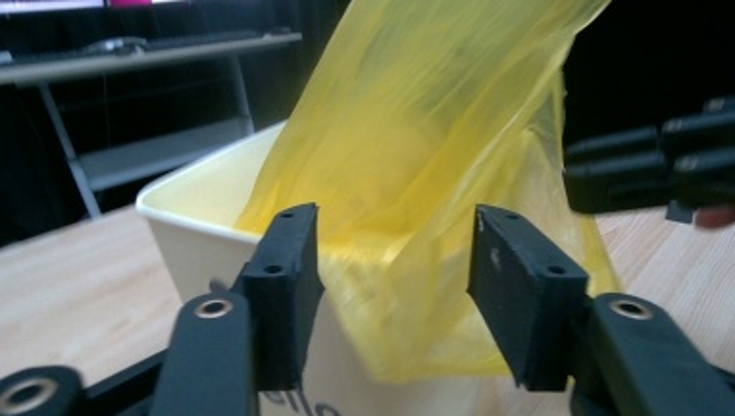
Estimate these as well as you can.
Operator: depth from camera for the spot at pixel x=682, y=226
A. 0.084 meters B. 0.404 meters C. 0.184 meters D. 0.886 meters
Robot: B
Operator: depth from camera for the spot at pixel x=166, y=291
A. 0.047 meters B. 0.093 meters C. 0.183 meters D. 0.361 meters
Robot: D
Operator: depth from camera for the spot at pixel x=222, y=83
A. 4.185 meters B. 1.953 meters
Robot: B
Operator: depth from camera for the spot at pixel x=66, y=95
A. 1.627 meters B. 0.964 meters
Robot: A
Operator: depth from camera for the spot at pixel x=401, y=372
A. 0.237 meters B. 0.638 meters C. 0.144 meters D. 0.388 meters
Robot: C
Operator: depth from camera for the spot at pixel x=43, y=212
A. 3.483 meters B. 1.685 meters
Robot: B
